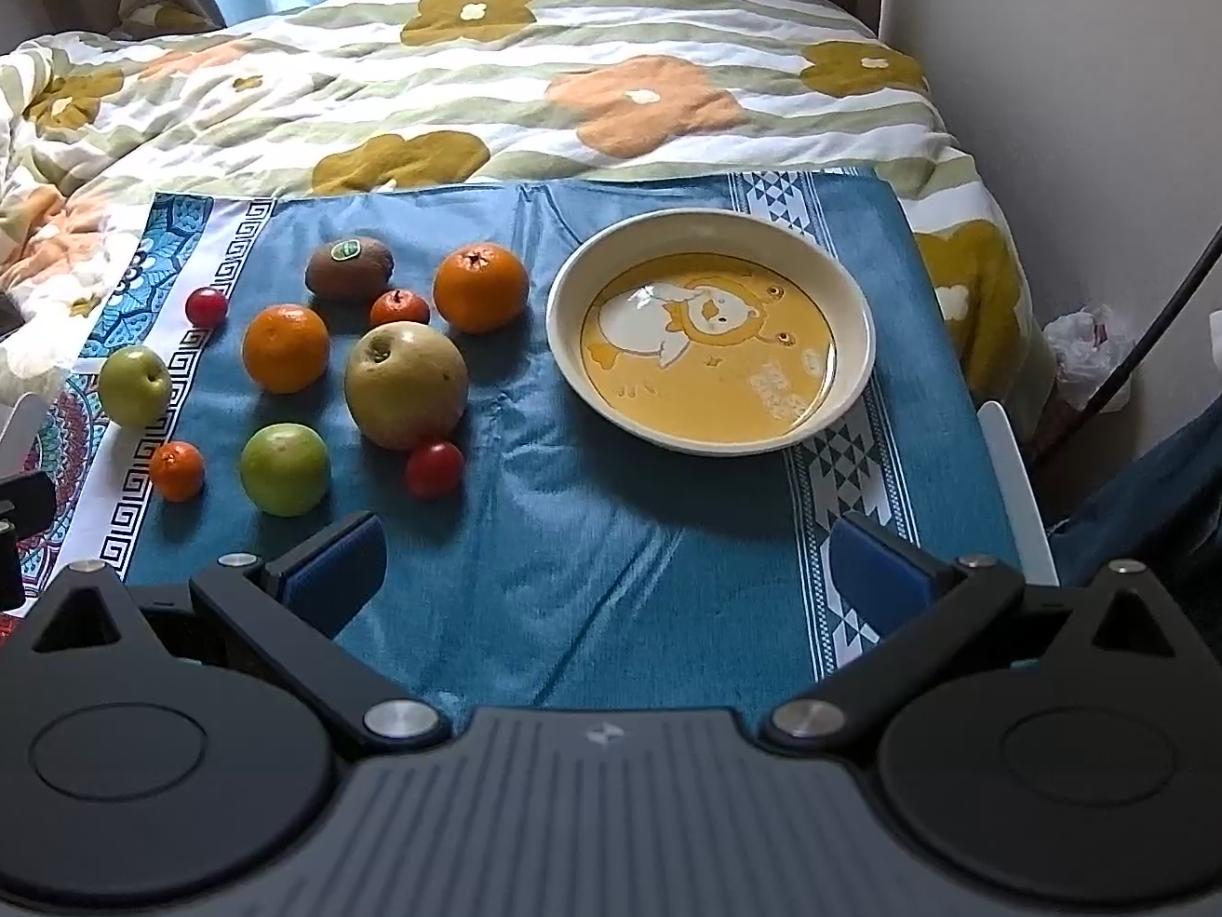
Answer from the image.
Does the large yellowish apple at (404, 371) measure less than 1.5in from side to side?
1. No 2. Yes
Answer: 1
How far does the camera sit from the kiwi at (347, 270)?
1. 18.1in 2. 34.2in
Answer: 1
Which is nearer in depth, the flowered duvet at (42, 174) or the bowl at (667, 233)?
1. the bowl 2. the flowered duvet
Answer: 1
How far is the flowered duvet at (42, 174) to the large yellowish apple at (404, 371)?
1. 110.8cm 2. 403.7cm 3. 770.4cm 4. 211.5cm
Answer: 1
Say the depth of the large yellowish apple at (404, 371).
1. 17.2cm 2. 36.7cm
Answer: 2
